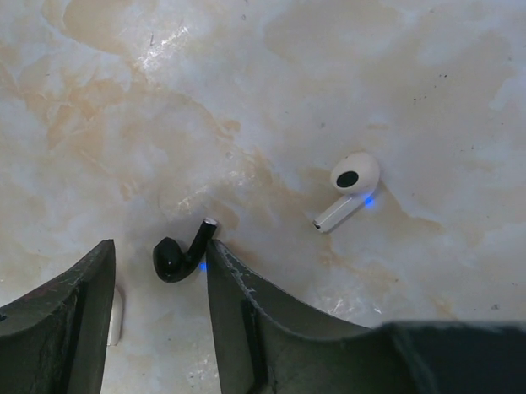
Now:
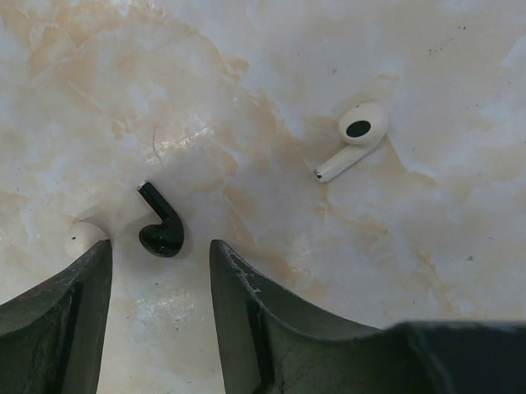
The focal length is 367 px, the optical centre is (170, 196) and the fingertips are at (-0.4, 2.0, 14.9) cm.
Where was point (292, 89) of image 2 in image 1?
[284, 145]
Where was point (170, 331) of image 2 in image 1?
[186, 389]
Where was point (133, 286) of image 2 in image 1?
[148, 342]
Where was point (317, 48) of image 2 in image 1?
[303, 105]
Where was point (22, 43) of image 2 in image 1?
[41, 120]
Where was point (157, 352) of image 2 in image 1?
out of view
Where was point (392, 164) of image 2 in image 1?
[392, 210]
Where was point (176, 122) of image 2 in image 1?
[178, 182]
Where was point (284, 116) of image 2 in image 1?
[278, 170]
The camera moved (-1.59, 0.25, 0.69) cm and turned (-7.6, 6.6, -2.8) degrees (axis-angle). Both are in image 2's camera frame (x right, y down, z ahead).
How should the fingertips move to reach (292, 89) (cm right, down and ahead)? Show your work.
In image 1: (284, 145)
Lens distortion: small
With the camera's turn undone = (284, 145) rotated by (7.6, -6.6, 2.8) degrees = (245, 101)
Disparity in x = 245 - 292 = -47 px
Pixels from centre = 245 - 170 = 75 px
Depth = (focal length * move right - pixels from centre * move ahead) / disparity = (367 * (-1.59) - 75 * 0.69) / (-47) = (-583.53 - 51.75) / (-47) = -635.28 / (-47) = 13.5 cm
Right of the camera = (x - centre x) * depth / focal length = (292 - 170) * 13.5 / 367 = 4.5 cm
Down from the camera = (y - centre y) * depth / focal length = (89 - 196) * 13.5 / 367 = -3.9 cm
From the fingertips = (right, down, depth) - fingertips = (4.5, -3.9, 13.5) - (-0.4, 2.0, 14.9) = (4.9, -5.9, -1.4) cm
Between the fingers? no
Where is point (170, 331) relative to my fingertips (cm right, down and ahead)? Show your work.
In image 1: (186, 389)
Lens distortion: small
With the camera's turn undone = (186, 389) rotated by (7.6, -6.6, 2.8) degrees = (136, 331)
Disparity in x = 136 - 170 = -34 px
Pixels from centre = 136 - 170 = -34 px
Depth = (focal length * move right - pixels from centre * move ahead) / disparity = (367 * (-1.59) - (-34) * 0.69) / (-34) = (-583.53 - (-23.46)) / (-34) = -560.07 / (-34) = 16.5 cm
Right of the camera = (x - centre x) * depth / focal length = (170 - 170) * 16.5 / 367 = 0.0 cm
Down from the camera = (y - centre y) * depth / focal length = (331 - 196) * 16.5 / 367 = 6.1 cm
From the fingertips = (right, down, depth) - fingertips = (0.0, 6.1, 16.5) - (-0.4, 2.0, 14.9) = (0.4, 4.1, 1.6) cm
Between the fingers? no
